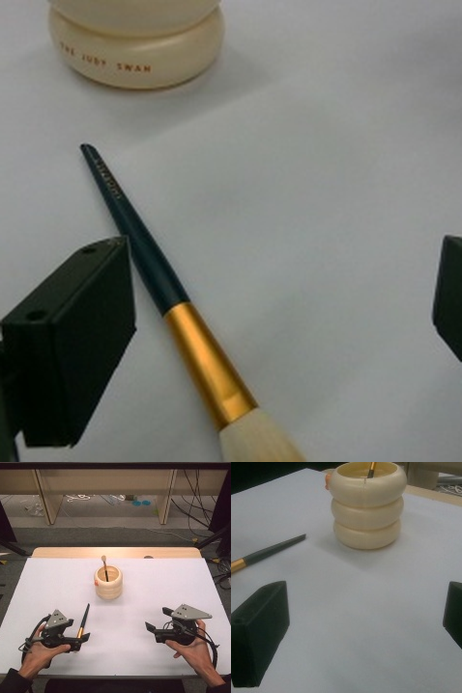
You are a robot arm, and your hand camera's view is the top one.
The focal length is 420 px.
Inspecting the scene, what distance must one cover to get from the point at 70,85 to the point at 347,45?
0.193 meters

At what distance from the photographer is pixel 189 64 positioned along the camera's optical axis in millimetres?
241

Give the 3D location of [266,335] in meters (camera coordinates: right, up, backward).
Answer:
(0.014, -0.041, -0.162)

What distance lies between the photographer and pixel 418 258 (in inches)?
7.50

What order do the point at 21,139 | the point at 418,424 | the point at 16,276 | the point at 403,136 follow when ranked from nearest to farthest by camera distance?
the point at 418,424 → the point at 16,276 → the point at 21,139 → the point at 403,136

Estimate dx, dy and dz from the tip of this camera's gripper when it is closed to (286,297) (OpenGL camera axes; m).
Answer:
(0.008, -0.020, -0.061)

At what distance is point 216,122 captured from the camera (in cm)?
23.7

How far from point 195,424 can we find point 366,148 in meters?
0.171

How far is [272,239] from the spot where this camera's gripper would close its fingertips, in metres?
0.078

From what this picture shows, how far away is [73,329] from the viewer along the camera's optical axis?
7.1cm

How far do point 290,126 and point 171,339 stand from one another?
14.2cm

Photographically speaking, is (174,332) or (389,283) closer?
(174,332)

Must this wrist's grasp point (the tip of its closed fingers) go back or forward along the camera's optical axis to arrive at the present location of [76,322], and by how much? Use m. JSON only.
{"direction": "back", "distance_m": 0.041}

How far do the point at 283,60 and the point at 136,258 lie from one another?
0.182 m

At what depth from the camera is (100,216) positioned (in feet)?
0.627

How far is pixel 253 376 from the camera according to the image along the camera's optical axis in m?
0.152

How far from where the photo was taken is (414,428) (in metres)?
0.145

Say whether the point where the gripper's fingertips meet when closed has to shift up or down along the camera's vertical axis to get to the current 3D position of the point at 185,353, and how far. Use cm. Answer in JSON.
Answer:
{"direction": "down", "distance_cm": 3.6}

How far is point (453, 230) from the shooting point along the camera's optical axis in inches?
7.97

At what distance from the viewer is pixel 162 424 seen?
0.140 metres

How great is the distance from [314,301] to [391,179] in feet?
0.296

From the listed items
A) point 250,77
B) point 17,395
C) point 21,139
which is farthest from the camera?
point 250,77

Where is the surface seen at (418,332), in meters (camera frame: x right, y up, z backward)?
(0.078, -0.042, -0.168)

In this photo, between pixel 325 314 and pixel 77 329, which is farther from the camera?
pixel 325 314

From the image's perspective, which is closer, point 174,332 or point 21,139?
point 174,332

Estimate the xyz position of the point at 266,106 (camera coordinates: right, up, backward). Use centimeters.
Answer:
(2.2, 7.4, -24.9)

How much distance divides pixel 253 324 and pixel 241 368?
0.060ft
